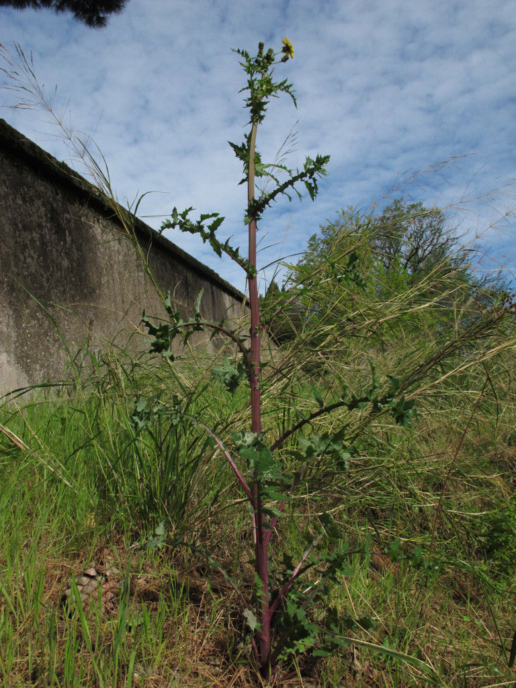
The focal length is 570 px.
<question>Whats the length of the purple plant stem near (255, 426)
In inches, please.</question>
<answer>37.4</answer>
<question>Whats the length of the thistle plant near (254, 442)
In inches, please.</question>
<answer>39.1</answer>
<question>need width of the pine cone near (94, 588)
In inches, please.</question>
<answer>3.2</answer>
